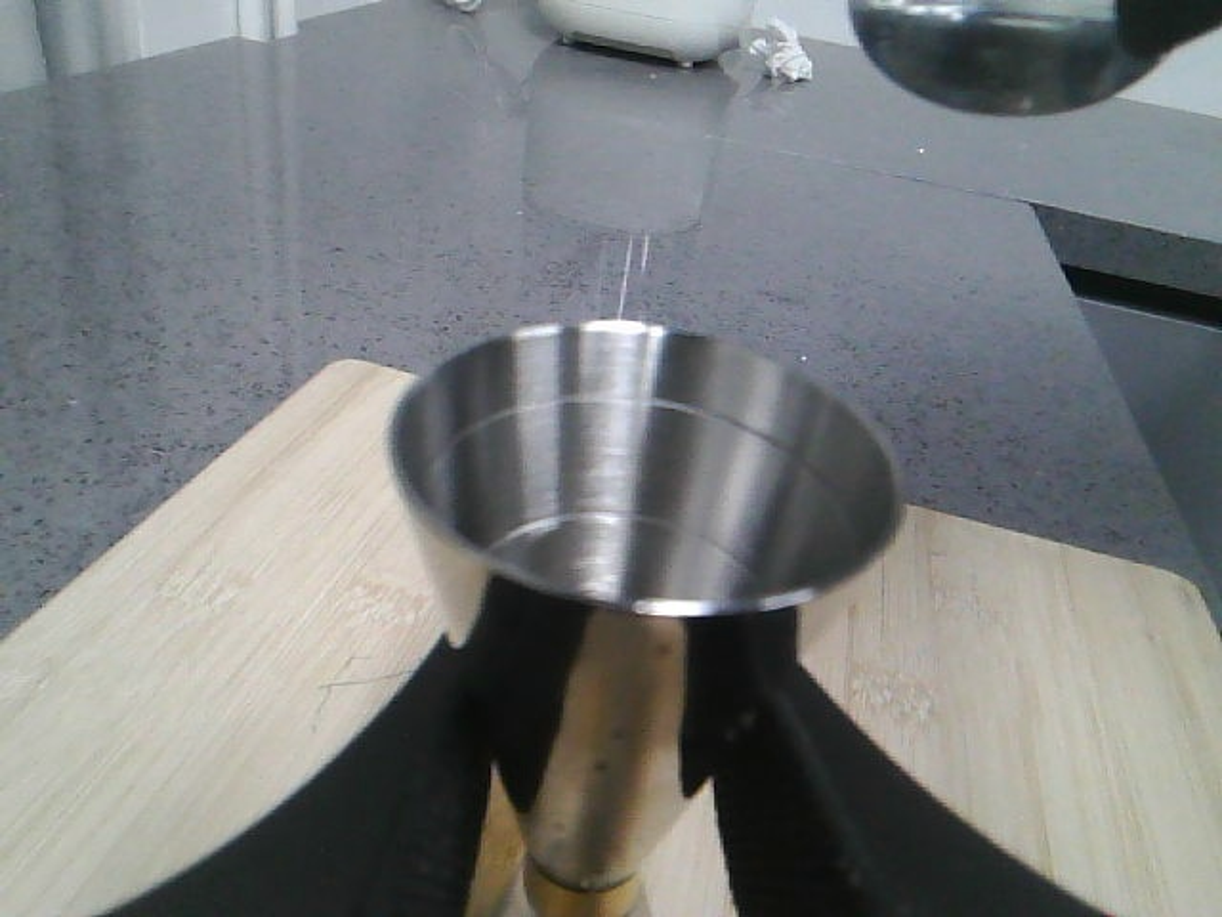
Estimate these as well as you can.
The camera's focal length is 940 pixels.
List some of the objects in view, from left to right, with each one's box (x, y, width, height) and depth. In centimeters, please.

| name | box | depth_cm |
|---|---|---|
| wooden cutting board | [0, 361, 1222, 556] | 23.0 |
| crumpled white tissue | [747, 17, 66, 65] | 95.6 |

